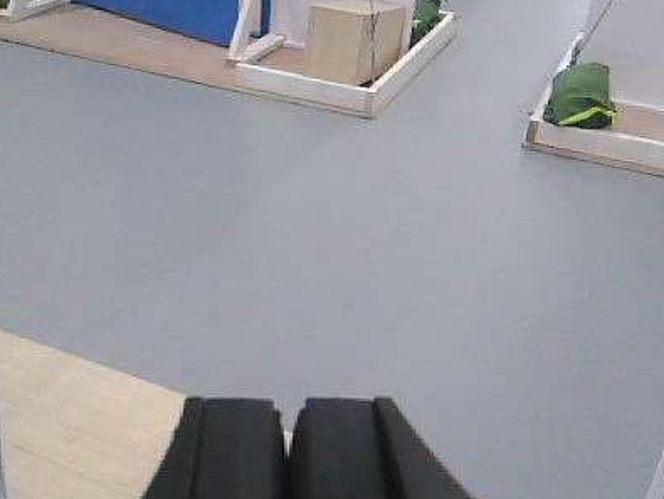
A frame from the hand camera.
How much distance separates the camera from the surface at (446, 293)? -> 198.3 cm.
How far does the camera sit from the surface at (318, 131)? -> 275.0 cm.
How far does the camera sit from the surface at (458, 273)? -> 206.1 cm.
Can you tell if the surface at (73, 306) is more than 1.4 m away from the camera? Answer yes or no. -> Yes.
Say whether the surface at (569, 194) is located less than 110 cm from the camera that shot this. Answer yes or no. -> No.
